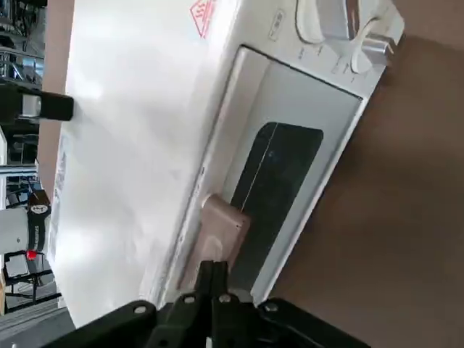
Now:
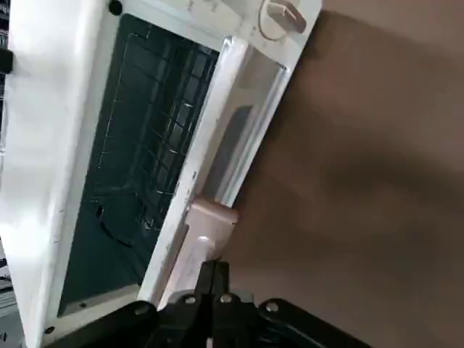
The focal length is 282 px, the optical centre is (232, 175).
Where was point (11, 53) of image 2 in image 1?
[72, 99]
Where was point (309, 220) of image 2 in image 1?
[390, 255]
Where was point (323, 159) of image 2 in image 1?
[405, 192]
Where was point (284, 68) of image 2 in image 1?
[361, 99]
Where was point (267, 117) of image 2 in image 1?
[340, 148]
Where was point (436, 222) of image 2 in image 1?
out of view
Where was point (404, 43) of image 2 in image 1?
out of view
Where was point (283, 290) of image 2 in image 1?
[362, 327]
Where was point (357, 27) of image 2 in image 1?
[442, 53]
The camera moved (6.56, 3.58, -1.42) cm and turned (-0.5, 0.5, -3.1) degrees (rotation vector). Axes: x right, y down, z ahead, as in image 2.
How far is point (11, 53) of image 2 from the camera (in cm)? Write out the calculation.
Match in image 1: (72, 99)
Lens distortion: small
Corrected for the turn = (72, 99) rotated by (0.5, -0.5, 3.1) degrees = (73, 87)
Parallax in x = 73 - 11 = 62 px
Pixels from centre = 73 - 232 = -159 px
Depth = (focal length * move right - pixels from centre * move ahead) / parallax = (282 * 6.56 - (-159) * (-1.42)) / 62 = (1849.92 - 225.78) / 62 = 1624.14 / 62 = 26.2 cm
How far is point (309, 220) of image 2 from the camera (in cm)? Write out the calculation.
Match in image 1: (390, 255)
Lens distortion: small
Corrected for the turn = (390, 255) rotated by (0.5, -0.5, 3.1) degrees = (382, 260)
Parallax in x = 382 - 309 = 73 px
Pixels from centre = 382 - 232 = 150 px
Depth = (focal length * move right - pixels from centre * move ahead) / parallax = (282 * 6.56 - 150 * (-1.42)) / 73 = (1849.92 - (-213)) / 73 = 2062.92 / 73 = 28.3 cm
